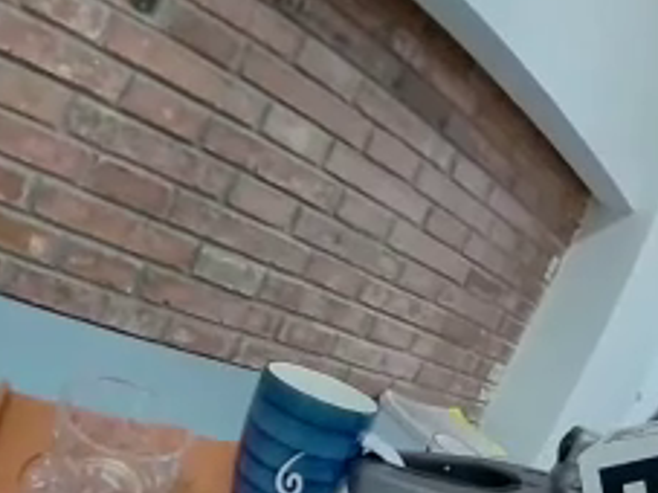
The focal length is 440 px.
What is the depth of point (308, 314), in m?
0.749
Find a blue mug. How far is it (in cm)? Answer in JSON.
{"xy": [305, 421], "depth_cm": 21.9}
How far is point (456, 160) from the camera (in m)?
0.791
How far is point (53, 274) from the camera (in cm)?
53.4
